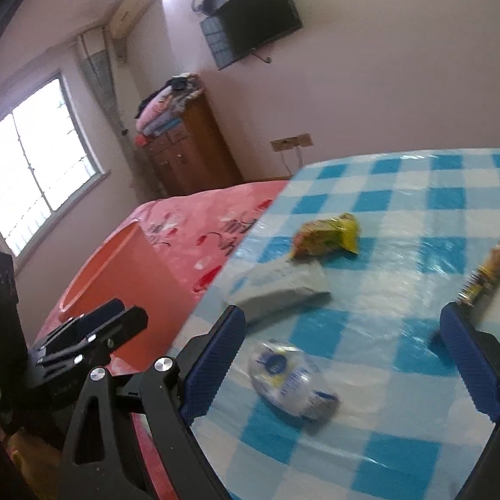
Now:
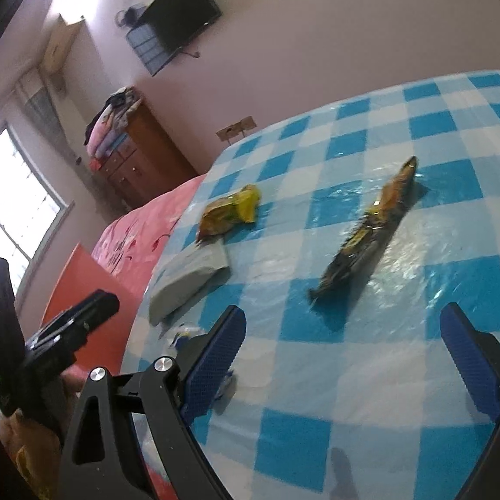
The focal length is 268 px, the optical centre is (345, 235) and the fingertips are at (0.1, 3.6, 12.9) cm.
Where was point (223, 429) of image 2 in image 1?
[317, 450]
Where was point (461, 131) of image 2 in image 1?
out of view
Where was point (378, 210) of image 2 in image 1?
[488, 270]
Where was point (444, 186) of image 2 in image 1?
out of view
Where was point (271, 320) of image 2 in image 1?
[383, 352]
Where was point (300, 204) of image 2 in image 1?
[406, 247]
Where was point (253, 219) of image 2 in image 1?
[356, 250]
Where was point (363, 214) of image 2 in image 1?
[476, 271]
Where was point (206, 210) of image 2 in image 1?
[304, 229]
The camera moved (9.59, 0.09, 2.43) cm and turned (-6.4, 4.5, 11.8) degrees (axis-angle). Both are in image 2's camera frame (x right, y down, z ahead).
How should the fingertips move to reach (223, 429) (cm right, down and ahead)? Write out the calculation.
Same point in image 1: (317, 450)
Lens distortion: too large to triangulate
Depth ≈ 15.8 cm
Right of the camera ≈ -10.0 cm
Down from the camera ≈ 15.8 cm
From the fingertips = (right, down, depth) - fingertips = (-10.0, 15.8, 15.8) - (0.1, 3.6, 12.9) = (-10.1, 12.2, 2.9) cm
Would closing now pinch that exact spot? no
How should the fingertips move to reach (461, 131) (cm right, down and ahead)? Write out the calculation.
Same point in image 1: out of view, so can't triangulate
Depth ≈ 26.5 cm
Right of the camera ≈ 13.0 cm
Down from the camera ≈ -11.7 cm
From the fingertips = (right, down, depth) - fingertips = (13.0, -11.7, 26.5) - (0.1, 3.6, 12.9) = (12.9, -15.3, 13.6) cm
Would closing now pinch that exact spot? no
